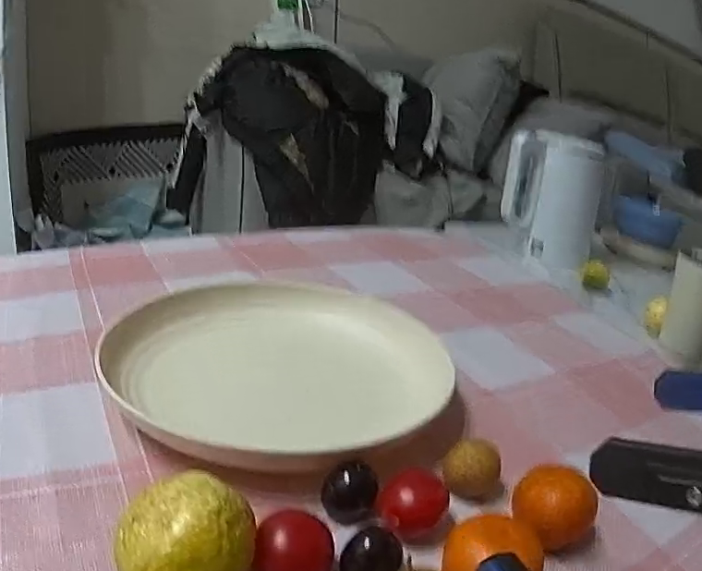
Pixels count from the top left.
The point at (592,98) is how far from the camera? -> 2.79m
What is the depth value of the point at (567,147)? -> 1.02m
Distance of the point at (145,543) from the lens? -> 0.15m
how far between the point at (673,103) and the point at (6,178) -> 3.55m
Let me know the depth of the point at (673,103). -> 3.05m
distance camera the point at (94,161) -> 2.00m
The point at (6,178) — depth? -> 1.31m
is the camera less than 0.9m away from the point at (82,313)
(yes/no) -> Yes
